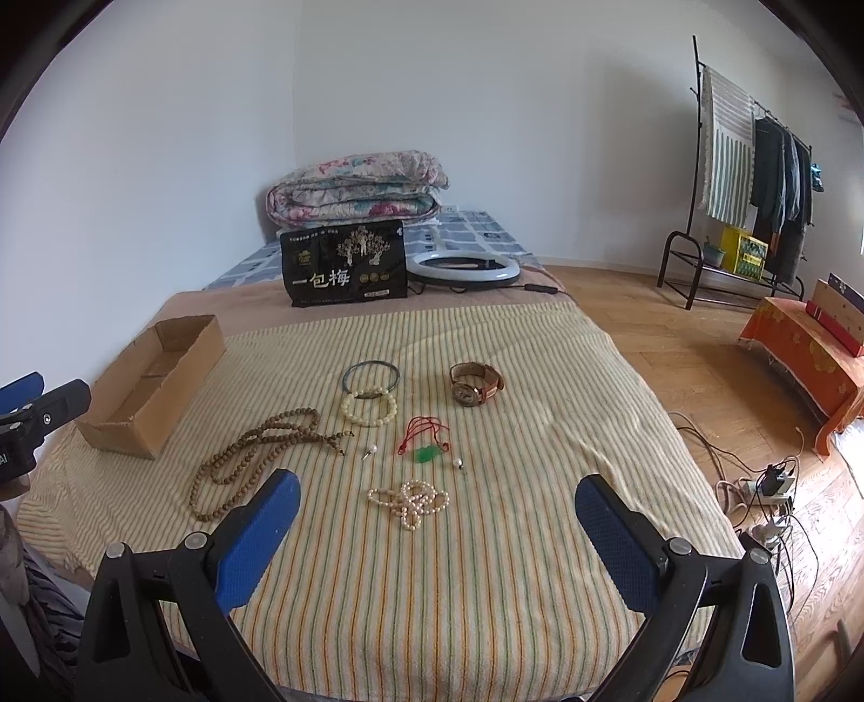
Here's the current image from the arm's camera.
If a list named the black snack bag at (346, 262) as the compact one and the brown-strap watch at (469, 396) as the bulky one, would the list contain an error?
yes

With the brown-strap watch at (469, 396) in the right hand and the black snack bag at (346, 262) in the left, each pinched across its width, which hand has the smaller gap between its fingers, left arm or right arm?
right arm

